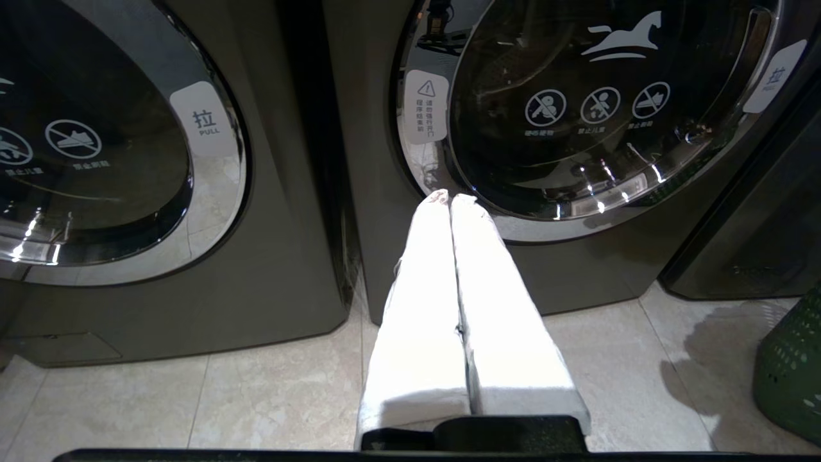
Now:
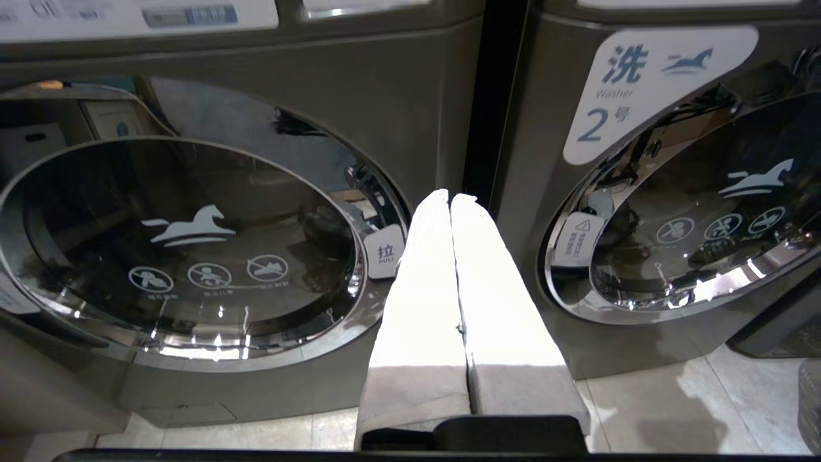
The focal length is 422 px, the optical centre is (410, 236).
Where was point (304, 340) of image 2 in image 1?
[152, 244]
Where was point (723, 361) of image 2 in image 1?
[657, 304]
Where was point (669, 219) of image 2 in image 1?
[534, 90]
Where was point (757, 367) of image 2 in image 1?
[691, 310]
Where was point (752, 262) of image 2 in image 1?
[655, 164]
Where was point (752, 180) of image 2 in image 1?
[618, 39]
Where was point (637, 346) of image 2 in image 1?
[552, 277]
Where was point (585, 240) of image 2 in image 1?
[434, 110]
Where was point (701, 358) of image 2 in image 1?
[634, 301]
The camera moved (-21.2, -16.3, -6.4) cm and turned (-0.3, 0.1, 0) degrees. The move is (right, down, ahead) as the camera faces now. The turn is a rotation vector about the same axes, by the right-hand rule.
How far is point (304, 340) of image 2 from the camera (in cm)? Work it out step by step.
Same point in image 1: (152, 244)
Lens distortion: small
Without the rotation = (152, 244) rotated by (0.3, -0.1, 0) degrees = (151, 242)
Shift in x = 151 - 304 = -153 px
Pixels from centre = 151 - 410 = -259 px
Depth = (focal length * move right - pixels from centre * move ahead) / shift = (422 * (-21.2) - (-259) * (-6.4)) / (-153) = (-8946.4 - 1657.6) / (-153) = -10604 / (-153) = 69.3 cm
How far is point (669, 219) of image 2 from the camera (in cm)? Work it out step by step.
Same point in image 1: (534, 90)
Lens distortion: small
Without the rotation = (534, 90) rotated by (0.3, -0.1, 0) degrees = (533, 88)
Shift in x = 533 - 669 = -136 px
Pixels from centre = 533 - 410 = 123 px
Depth = (focal length * move right - pixels from centre * move ahead) / shift = (422 * (-21.2) - 123 * (-6.4)) / (-136) = (-8946.4 - (-787.2)) / (-136) = -8159.2 / (-136) = 60.0 cm
